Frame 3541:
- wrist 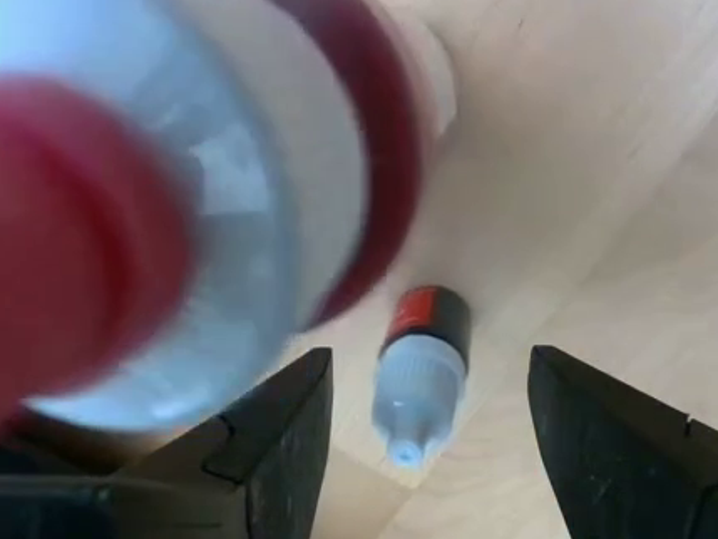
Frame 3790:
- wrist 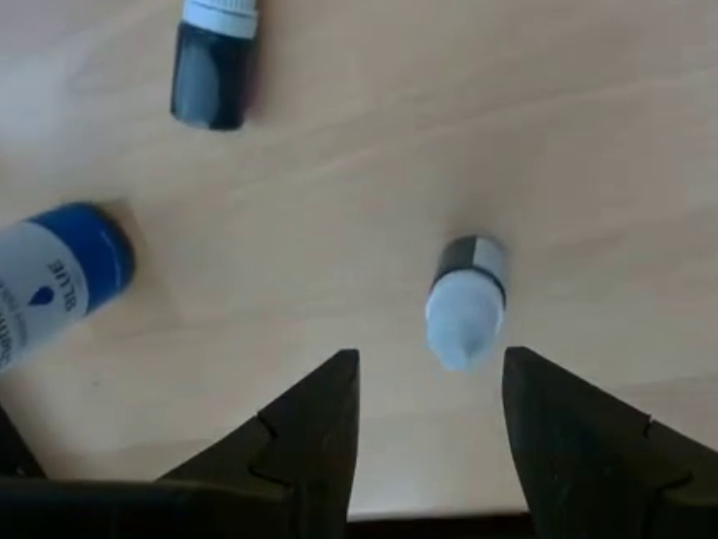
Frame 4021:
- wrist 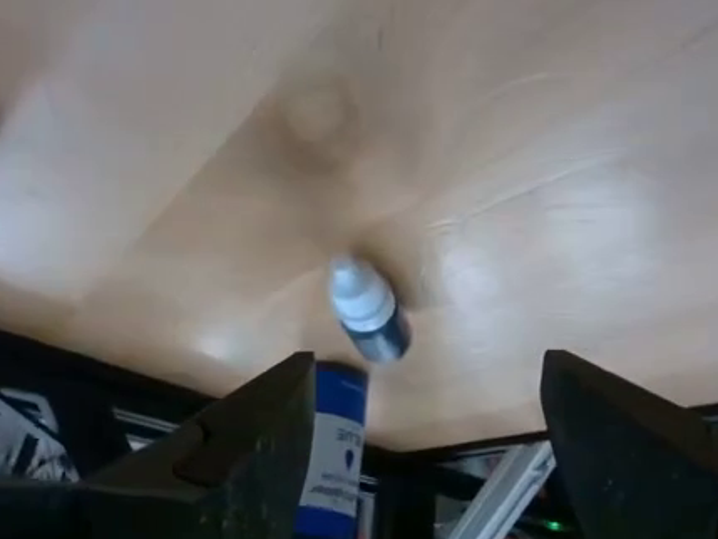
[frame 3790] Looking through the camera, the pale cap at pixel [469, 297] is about 5 in away.
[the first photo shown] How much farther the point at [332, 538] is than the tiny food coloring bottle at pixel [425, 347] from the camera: 2 in.
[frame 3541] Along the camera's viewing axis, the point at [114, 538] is 2 in out.
